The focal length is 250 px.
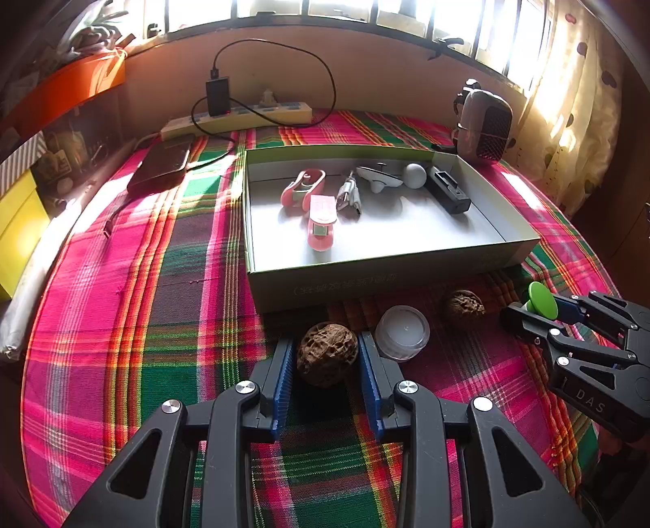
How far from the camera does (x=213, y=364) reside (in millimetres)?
117

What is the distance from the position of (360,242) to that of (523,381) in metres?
0.157

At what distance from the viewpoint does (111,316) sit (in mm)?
123

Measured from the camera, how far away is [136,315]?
12.7 cm

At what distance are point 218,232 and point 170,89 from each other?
17.06 inches

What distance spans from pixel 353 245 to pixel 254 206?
0.089 meters

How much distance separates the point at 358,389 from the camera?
0.116m

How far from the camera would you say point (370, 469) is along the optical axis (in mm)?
90

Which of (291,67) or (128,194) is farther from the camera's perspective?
(291,67)

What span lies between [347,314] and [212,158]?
0.839ft

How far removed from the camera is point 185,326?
5.05 inches

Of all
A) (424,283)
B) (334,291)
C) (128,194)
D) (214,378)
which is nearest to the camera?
(214,378)

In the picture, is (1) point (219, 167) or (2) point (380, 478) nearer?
(2) point (380, 478)

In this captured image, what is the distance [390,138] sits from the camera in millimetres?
354

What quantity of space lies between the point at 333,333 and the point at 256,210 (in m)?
0.130

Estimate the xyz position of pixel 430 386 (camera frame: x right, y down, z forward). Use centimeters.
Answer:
(5.7, 6.0, 11.8)

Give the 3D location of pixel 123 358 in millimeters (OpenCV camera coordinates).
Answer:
(-121, 49, 108)

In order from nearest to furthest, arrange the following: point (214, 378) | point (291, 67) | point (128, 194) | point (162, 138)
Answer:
point (214, 378)
point (128, 194)
point (162, 138)
point (291, 67)

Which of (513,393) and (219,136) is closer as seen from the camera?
(513,393)

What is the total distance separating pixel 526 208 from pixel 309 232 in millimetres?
336

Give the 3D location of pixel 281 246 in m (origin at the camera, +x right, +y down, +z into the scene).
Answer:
(-0.030, -0.020, 0.170)

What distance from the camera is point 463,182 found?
24.7 cm

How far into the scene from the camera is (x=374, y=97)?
443 mm
